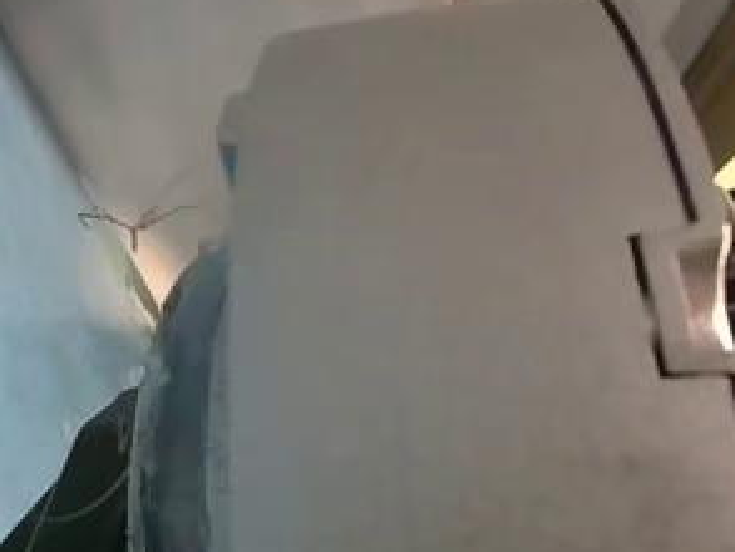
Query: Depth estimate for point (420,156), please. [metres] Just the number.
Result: 0.071
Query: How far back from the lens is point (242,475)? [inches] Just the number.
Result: 2.5
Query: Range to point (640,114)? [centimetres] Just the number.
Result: 7.1
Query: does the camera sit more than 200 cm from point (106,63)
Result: no
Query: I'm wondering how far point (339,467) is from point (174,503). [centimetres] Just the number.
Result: 1.6
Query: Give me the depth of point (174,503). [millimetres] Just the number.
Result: 72
